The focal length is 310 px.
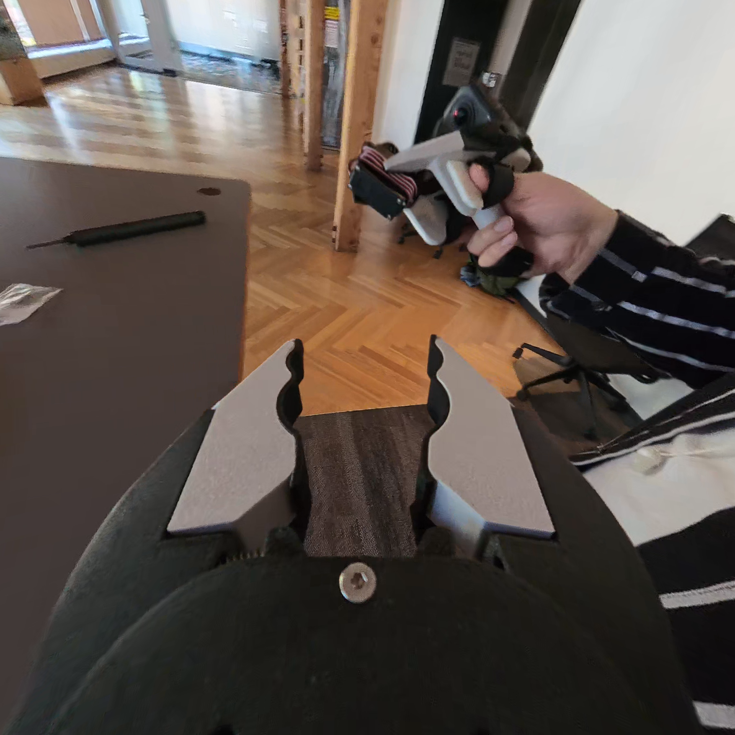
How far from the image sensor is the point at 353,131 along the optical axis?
209.9 centimetres

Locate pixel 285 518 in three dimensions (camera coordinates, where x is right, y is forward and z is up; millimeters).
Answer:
(-19, 73, -36)

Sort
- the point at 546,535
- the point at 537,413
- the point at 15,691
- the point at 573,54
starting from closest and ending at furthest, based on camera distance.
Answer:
the point at 546,535
the point at 15,691
the point at 537,413
the point at 573,54

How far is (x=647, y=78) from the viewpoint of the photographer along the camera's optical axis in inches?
64.85

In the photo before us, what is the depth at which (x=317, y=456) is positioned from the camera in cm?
135.1

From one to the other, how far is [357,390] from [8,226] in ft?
4.481

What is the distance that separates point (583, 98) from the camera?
1.989 metres

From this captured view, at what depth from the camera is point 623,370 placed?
1406mm

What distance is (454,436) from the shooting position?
8.2cm

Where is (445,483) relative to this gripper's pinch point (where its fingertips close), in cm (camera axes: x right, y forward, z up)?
(1.8, -8.3, -4.1)

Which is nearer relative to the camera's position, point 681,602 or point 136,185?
point 681,602

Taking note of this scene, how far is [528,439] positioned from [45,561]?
0.242 meters

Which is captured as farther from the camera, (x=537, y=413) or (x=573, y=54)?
(x=573, y=54)

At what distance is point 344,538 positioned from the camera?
1.146m

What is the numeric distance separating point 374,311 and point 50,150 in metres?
4.037

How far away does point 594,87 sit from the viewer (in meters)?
1.919

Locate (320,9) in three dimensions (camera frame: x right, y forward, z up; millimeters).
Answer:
(-479, 3178, 3687)

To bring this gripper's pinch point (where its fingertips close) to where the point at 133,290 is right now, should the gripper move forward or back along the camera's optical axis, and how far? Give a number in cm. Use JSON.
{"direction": "forward", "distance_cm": 16.9}

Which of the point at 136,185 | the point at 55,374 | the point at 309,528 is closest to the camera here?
the point at 55,374

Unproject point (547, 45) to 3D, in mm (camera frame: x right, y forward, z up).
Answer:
(2310, 3963, 4135)

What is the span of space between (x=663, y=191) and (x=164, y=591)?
7.990 feet

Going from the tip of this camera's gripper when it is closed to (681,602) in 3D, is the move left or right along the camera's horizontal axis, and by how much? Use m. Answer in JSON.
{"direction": "right", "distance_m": 0.157}

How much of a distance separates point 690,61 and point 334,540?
2.714 m

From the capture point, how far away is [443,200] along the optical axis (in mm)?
284

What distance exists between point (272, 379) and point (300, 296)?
216.4 cm

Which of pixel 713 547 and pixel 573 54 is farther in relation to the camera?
pixel 573 54

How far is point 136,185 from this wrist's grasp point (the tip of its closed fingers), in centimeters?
58.4
